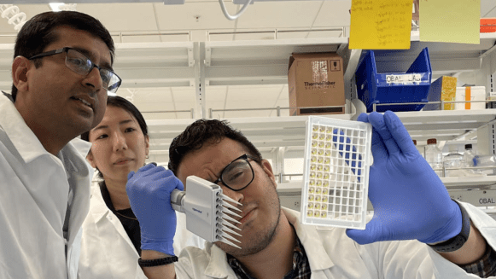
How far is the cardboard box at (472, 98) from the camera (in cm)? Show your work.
Edges: (455, 98), (486, 98)
Physical size ≈ 18.6 cm
Size in the image = 486 - 455 = 31 px
Focal length ≈ 460 px
Depth = focal length × physical size / size in the image = 460 × 18.6 / 31 = 276.0 cm
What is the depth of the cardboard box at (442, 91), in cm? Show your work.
Edges: (442, 75), (442, 109)
Physical size ≈ 20.3 cm
Size in the image = 109 - 75 = 34 px
Depth = focal length × physical size / size in the image = 460 × 20.3 / 34 = 274.6 cm
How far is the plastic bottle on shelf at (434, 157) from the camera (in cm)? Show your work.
Edges: (435, 138), (438, 175)
Physical size ≈ 24.3 cm
Size in the image = √((438 - 435)² + (175 - 138)²) = 37 px
Depth = focal length × physical size / size in the image = 460 × 24.3 / 37 = 302.1 cm
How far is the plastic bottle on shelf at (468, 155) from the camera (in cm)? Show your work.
Edges: (467, 143), (471, 167)
Physical size ≈ 15.0 cm
Size in the image = √((471 - 467)² + (167 - 143)²) = 24 px
Depth = focal length × physical size / size in the image = 460 × 15.0 / 24 = 287.5 cm
